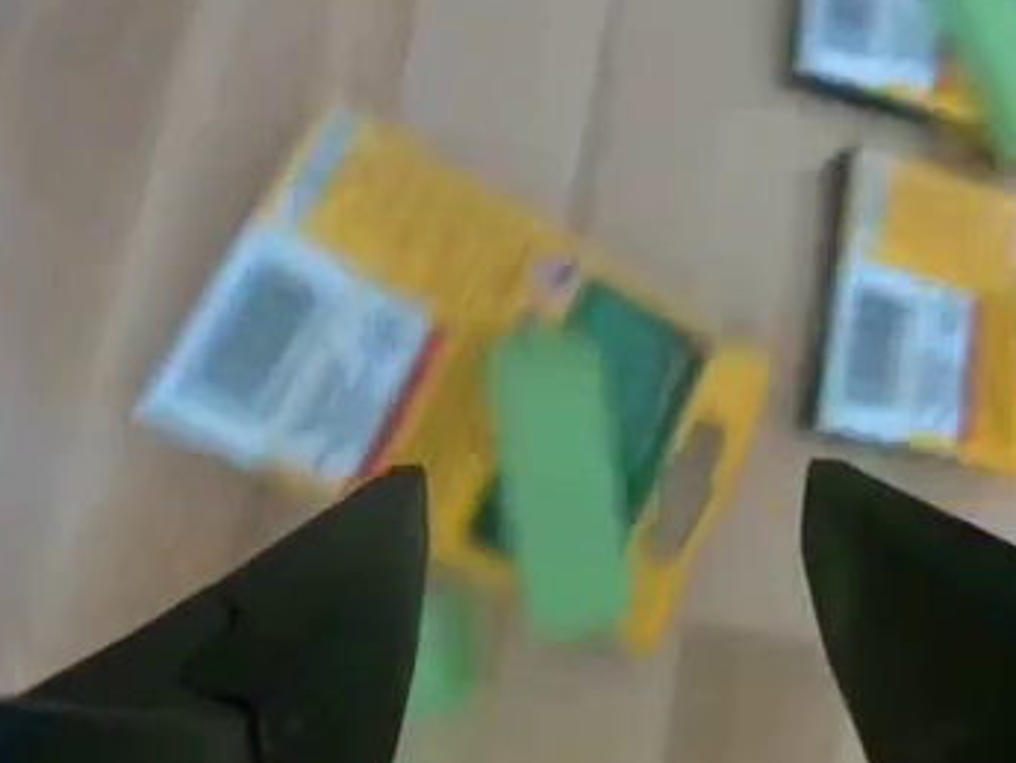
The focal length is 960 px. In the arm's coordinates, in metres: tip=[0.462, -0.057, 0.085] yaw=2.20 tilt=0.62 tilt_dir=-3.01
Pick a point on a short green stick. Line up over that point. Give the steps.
Short green stick: at (555, 487)
Going straight down, the gripper lands at: (451, 505)
Error right in the image ~ 0.020 m
Error up in the image ~ 0.003 m
Image right, in the arm's axes = (cos(yaw), sin(yaw)) = (cos(2.20), sin(2.20)) = (-0.589, 0.808)
Image up, in the arm's axes = (-sin(yaw), cos(yaw)) = (-0.808, -0.589)
Move = error right * image right + error up * image up = 0.020 * (-0.589, 0.808) + 0.003 * (-0.808, -0.589) = (-0.014, 0.014) m
Target = tip + move = (0.462, -0.057) + (-0.014, 0.014) = (0.448, -0.043) m
Distance to move = sqrt((-0.014)**2 + 0.014**2) = 0.01980 m
Lined up before moving (within 0.02 m)? 0.01980 < 0.02, so yes
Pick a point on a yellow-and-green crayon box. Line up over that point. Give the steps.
Yellow-and-green crayon box: at (313, 340)
Going straight down, the gripper lands at: (451, 505)
Error right in the image ~ -0.028 m
Error up in the image ~ 0.031 m
Image right, in the arm's axes = (cos(yaw), sin(yaw)) = (cos(2.20), sin(2.20)) = (-0.589, 0.808)
Image up, in the arm's axes = (-sin(yaw), cos(yaw)) = (-0.808, -0.589)
Move = error right * image right + error up * image up = -0.028 * (-0.589, 0.808) + 0.031 * (-0.808, -0.589) = (-0.009, -0.041) m
Target = tip + move = (0.462, -0.057) + (-0.009, -0.041) = (0.453, -0.098) m
Distance to move = sqrt((-0.009)**2 + (-0.041)**2) = 0.042 m
Lined up before moving (within 0.02 m)? 0.042 >= 0.02, so no
